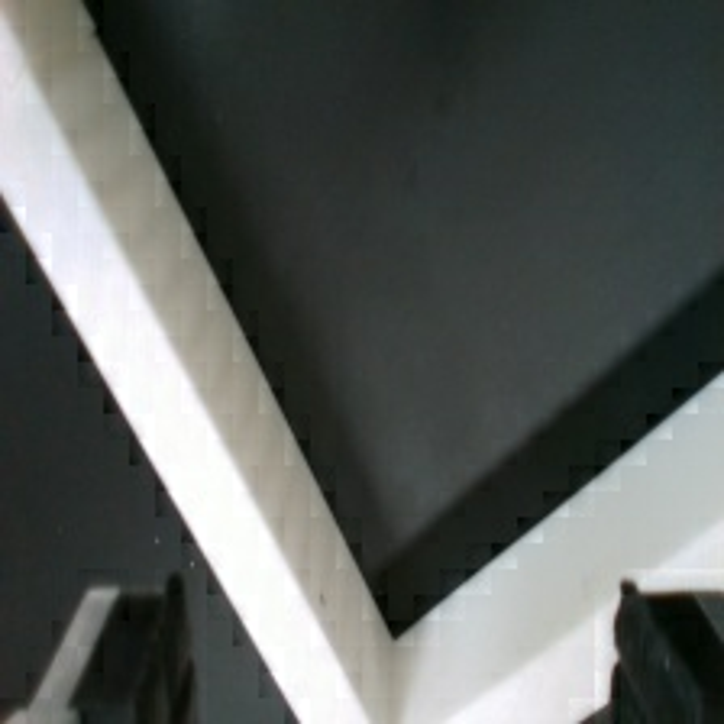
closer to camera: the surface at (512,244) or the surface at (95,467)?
surface at (512,244)
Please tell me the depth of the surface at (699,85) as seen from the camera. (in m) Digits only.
0.136
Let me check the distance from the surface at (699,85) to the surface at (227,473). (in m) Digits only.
0.142
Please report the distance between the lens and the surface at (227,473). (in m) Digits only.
0.145
